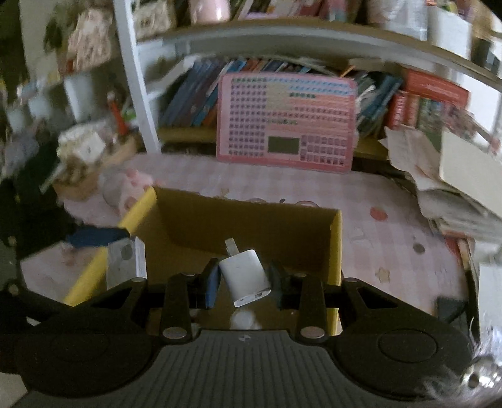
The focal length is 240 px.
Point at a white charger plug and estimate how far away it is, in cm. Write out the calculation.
Location: (246, 275)
Endpoints: (223, 277), (260, 262)
Apparent span = √((260 − 223)² + (277 − 262)²) = 40 px
Actual span ≈ 2.3 cm
Distance = focal length × actual span ÷ apparent span = 240 × 2.3 ÷ 40 = 13.8 cm
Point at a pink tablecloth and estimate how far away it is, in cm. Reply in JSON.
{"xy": [392, 238], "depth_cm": 34.2}
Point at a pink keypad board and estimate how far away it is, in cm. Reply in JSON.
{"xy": [287, 122], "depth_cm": 48.9}
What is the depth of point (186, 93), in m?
0.58
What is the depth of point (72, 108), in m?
0.67
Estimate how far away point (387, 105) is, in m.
0.46
